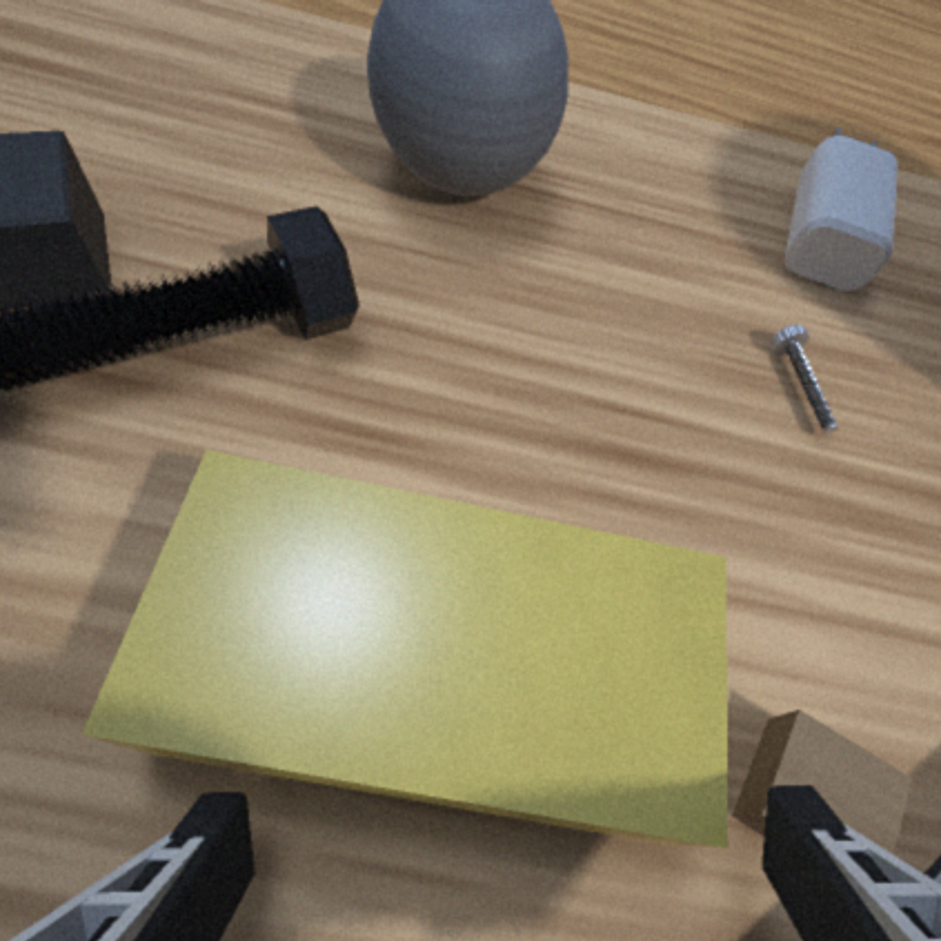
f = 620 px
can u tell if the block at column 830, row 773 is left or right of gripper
From what I can see, right.
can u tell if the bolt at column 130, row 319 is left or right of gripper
From what I can see, left.
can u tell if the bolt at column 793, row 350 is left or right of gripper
From what I can see, right.
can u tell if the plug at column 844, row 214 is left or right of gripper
From what I can see, right.
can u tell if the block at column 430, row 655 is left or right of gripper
From what I can see, left.
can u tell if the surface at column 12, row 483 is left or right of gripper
From what I can see, left.
